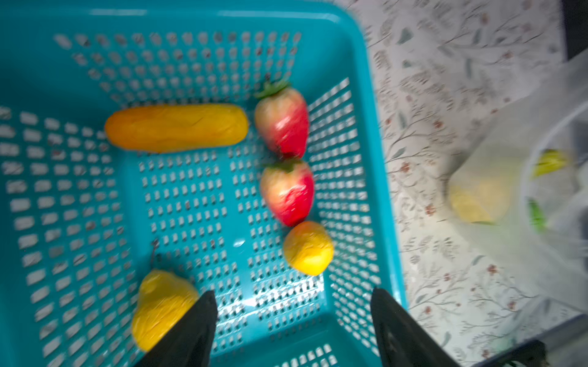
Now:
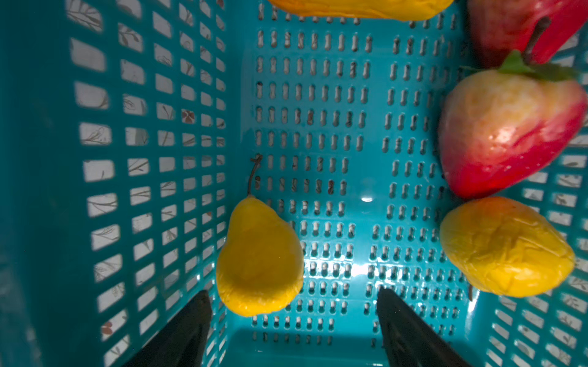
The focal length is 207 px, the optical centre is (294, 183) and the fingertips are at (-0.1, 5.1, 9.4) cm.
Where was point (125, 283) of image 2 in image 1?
[63, 354]
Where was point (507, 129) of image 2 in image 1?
[279, 195]
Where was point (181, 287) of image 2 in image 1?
[106, 349]
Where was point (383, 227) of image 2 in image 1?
[254, 258]
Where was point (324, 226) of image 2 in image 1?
[216, 271]
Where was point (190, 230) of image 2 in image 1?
[108, 309]
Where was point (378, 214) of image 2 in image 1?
[248, 251]
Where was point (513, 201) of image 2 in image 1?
[310, 222]
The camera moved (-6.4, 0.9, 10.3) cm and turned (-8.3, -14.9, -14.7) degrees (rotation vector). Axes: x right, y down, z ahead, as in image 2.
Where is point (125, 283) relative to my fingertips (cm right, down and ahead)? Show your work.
Match in image 1: (63, 354)
Lens distortion: small, but non-square pixels can throw off triangulation
Depth ≈ 7.8 cm
Right of the camera ≈ -6.4 cm
Down from the camera ≈ 3.6 cm
From the fingertips = (right, down, depth) - fingertips = (-6.4, 3.6, 7.8) - (-0.1, 5.1, 9.4) = (-6.3, -1.5, -1.6) cm
Between the fingers? no
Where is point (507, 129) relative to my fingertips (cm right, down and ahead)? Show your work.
Match in image 1: (279, 195)
Lens distortion: small
Without the rotation = (279, 195) rotated by (8.3, 14.9, 14.7) degrees = (334, 168)
Shift in x = 334 - 507 = -173 px
Pixels from centre = 334 - 294 = 40 px
Depth = (focal length * move right - pixels from centre * move ahead) / shift = (207 * (-6.4) - 40 * 10.3) / (-173) = (-1324.8 - 412) / (-173) = -1736.8 / (-173) = 10.0 cm
Right of the camera ≈ 10.4 cm
Down from the camera ≈ -2.5 cm
From the fingertips = (right, down, depth) - fingertips = (10.4, -2.5, 10.0) - (-0.1, 5.1, 9.4) = (10.5, -7.6, 0.6) cm
Between the fingers? no
